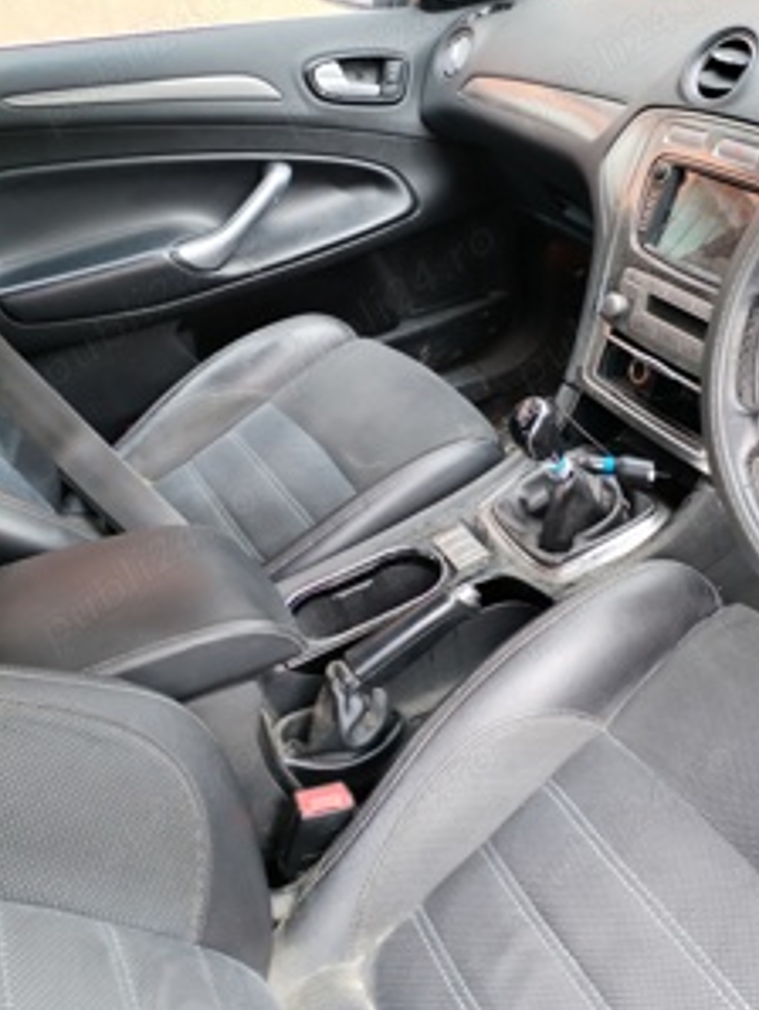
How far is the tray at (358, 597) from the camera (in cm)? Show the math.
Endpoints: (298, 628), (442, 564)
Actual size ≈ 15.0 cm
Size in the image = √((442 - 298)² + (628 - 564)²) = 158 px
Focal length ≈ 1020 px
Distance from the camera = focal length · actual size / size in the image = 1020 · 15.0 / 158 = 96.8 cm
